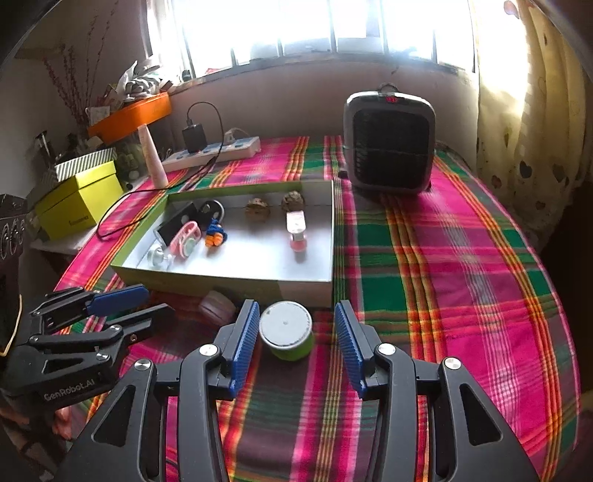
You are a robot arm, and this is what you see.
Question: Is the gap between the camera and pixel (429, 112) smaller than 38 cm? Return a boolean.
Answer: True

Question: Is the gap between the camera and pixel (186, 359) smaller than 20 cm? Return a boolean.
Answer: True

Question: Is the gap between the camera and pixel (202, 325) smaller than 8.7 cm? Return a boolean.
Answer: False

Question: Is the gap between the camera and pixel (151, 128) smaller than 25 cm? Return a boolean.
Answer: False

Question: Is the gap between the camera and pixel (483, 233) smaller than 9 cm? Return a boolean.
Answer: False

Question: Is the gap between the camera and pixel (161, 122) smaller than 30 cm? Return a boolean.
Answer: False

